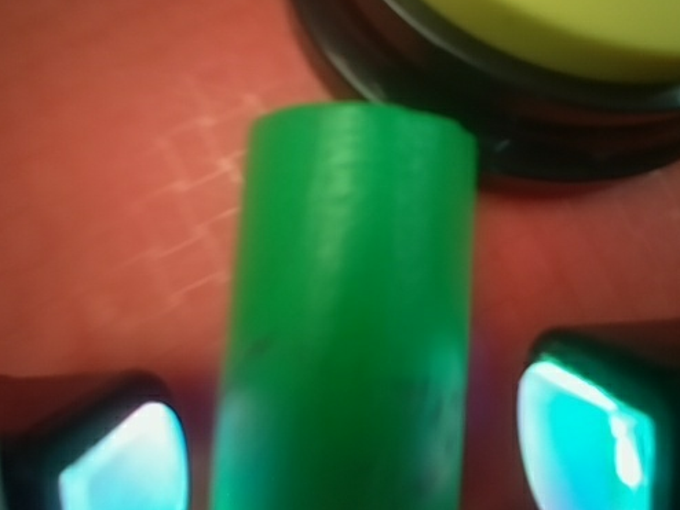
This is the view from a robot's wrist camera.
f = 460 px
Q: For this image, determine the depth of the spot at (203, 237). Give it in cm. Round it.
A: Looks like 8 cm.
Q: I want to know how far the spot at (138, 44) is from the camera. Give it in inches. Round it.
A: Around 3 in.
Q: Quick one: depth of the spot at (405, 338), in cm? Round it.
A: It's about 6 cm away.
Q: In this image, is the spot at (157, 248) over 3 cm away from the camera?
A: Yes
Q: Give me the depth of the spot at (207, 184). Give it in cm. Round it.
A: Looks like 8 cm.
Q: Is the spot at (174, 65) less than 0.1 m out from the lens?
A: Yes
